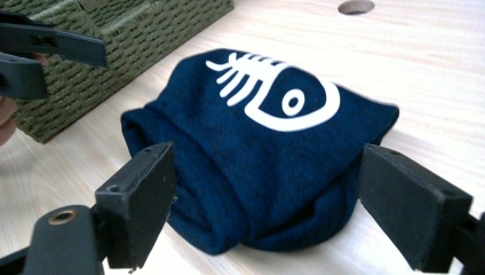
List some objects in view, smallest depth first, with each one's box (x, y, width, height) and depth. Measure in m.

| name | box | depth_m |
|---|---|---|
| navy blue cloth | [121, 49, 277, 205] | 0.187 |
| green woven basket | [0, 0, 233, 143] | 0.354 |

